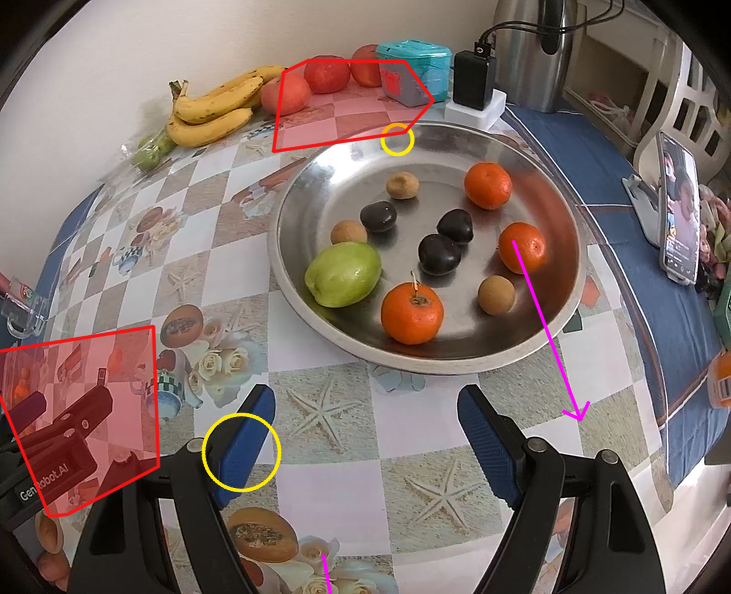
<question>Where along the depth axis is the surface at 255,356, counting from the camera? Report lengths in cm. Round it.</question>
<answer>18</answer>
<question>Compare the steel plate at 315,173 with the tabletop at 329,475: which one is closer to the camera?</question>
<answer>tabletop</answer>
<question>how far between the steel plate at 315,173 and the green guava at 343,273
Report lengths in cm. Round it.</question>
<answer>12</answer>
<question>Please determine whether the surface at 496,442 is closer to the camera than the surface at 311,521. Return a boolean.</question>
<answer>true</answer>
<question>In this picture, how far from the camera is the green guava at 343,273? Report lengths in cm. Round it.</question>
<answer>16</answer>
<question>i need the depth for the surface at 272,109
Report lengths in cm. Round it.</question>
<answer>30</answer>
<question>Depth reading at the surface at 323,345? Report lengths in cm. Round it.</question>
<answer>18</answer>
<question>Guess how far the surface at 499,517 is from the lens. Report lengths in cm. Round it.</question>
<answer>12</answer>
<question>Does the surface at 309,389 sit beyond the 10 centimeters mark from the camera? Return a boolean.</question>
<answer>true</answer>
